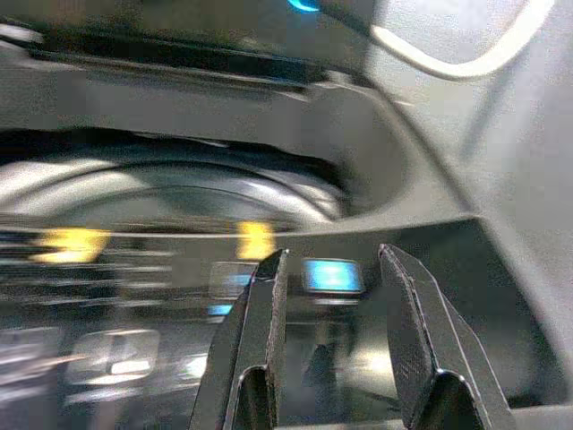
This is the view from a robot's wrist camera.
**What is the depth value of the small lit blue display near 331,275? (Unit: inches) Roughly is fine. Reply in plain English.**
Seen from the camera, the small lit blue display near 331,275 lies at a depth of 6in.

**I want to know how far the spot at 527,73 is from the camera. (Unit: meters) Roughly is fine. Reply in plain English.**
Along the camera's viewing axis, the spot at 527,73 is 0.60m out.

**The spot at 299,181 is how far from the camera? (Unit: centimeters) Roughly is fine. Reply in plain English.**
From the lens, the spot at 299,181 is about 47cm away.

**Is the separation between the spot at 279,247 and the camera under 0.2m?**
yes

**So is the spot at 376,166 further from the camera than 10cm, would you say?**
yes

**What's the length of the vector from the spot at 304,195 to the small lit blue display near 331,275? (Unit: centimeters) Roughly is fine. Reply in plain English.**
The segment joining the spot at 304,195 and the small lit blue display near 331,275 has a length of 31cm.

